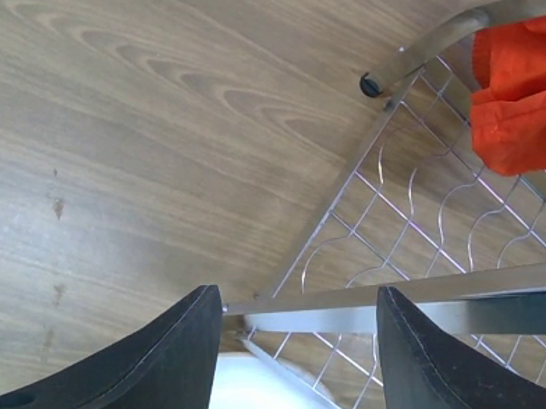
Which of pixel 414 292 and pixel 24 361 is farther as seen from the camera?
pixel 24 361

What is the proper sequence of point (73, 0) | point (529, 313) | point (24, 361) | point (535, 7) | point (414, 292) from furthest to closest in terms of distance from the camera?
point (73, 0) → point (24, 361) → point (535, 7) → point (414, 292) → point (529, 313)

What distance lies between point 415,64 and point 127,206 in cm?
25.7

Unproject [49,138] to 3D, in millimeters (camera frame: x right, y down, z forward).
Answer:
(-157, -46, 400)

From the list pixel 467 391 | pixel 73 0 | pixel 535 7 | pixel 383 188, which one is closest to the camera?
pixel 467 391

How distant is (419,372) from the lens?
84mm

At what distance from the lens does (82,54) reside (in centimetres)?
41.9

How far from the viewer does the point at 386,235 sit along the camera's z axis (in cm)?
48.9

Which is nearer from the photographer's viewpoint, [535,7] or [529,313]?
[529,313]

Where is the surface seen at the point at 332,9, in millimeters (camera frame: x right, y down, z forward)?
(56, -181, 512)

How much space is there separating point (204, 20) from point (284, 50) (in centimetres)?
7.3

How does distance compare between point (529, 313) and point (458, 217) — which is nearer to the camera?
point (529, 313)

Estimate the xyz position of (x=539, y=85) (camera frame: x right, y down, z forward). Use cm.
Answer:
(19.1, -8.5, 37.8)

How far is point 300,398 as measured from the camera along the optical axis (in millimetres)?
402

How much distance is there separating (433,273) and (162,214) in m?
0.26

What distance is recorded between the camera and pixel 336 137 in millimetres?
489

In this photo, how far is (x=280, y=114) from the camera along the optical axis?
0.47 meters

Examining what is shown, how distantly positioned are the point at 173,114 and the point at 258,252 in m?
0.13

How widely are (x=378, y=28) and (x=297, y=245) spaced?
0.766 feet

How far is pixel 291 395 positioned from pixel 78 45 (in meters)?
0.30

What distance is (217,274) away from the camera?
426mm

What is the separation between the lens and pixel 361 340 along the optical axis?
1.511ft

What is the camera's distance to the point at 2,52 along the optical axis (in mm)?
399
